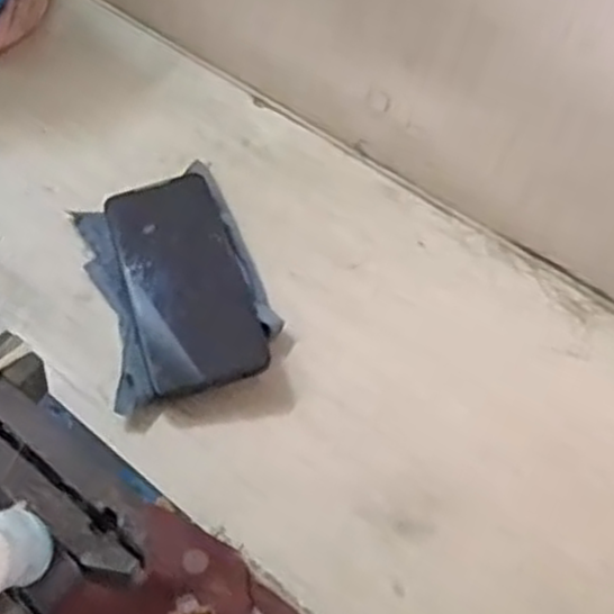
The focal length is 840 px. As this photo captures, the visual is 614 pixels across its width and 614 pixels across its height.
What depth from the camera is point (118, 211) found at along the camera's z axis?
1.956 ft

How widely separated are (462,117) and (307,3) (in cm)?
14.3

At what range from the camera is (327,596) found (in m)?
0.507

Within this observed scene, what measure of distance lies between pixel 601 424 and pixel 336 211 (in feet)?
0.715

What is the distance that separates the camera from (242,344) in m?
0.551

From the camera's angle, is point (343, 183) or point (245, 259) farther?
point (343, 183)

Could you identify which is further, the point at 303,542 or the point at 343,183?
the point at 343,183

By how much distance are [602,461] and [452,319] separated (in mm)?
119

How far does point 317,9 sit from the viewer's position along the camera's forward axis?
2.002ft

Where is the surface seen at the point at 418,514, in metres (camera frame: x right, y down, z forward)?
(0.062, 0.119, 0.539)

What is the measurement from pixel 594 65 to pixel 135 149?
1.066ft

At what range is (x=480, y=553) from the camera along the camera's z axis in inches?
21.03

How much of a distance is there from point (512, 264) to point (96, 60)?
37.2 cm

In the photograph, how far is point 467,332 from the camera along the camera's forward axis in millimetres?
601

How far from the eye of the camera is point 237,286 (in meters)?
0.565

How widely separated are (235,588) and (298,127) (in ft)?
1.228

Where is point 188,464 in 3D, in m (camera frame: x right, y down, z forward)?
(-0.074, 0.095, 0.531)

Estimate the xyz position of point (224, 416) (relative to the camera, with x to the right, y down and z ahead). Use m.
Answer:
(-0.054, 0.068, 0.548)

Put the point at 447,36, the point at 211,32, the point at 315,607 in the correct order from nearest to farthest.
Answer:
the point at 315,607 → the point at 447,36 → the point at 211,32

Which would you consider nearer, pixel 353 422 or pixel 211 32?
pixel 353 422

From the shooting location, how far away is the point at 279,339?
574 mm

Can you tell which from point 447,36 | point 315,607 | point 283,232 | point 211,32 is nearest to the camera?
point 315,607

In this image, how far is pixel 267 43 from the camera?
0.660 metres
